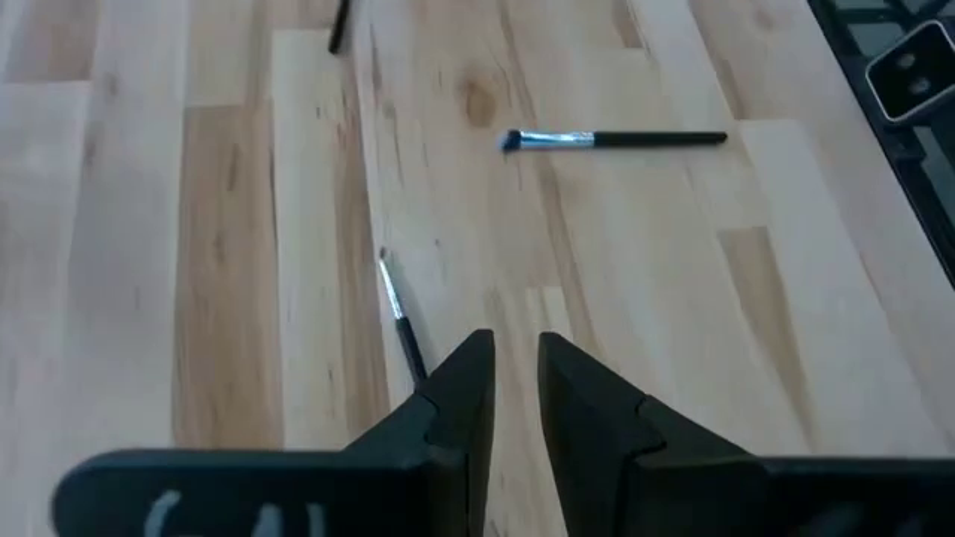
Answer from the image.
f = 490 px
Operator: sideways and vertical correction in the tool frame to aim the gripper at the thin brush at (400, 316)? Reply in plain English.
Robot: In the gripper's own frame, pointing the fingers straight at the thin brush at (400, 316) calls for a shift of 4.7 centimetres left and 3.8 centimetres down.
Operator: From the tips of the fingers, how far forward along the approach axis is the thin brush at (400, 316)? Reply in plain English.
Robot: Projected onto the approach axis, the distance from the fingertips to the thin brush at (400, 316) comes to 10.2 centimetres.
